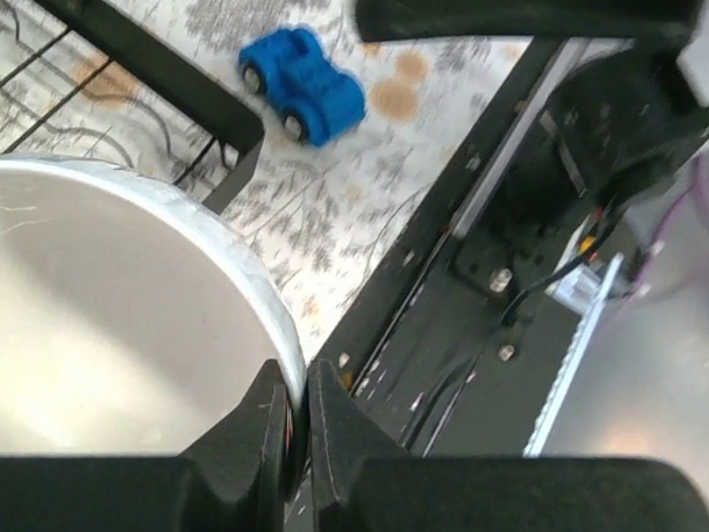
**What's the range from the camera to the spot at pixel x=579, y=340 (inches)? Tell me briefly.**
The depth of the spot at pixel x=579, y=340 is 17.5 inches.

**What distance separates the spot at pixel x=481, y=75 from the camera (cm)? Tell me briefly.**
Looking through the camera, the spot at pixel x=481, y=75 is about 52.0 centimetres away.

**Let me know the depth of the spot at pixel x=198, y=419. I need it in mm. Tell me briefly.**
The camera sees the spot at pixel x=198, y=419 at a depth of 175 millimetres.

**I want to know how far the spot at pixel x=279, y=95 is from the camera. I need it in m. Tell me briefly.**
From the lens, the spot at pixel x=279, y=95 is about 0.427 metres away.

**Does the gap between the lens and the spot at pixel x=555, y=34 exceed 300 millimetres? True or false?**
false

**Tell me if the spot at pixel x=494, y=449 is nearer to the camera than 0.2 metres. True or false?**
false

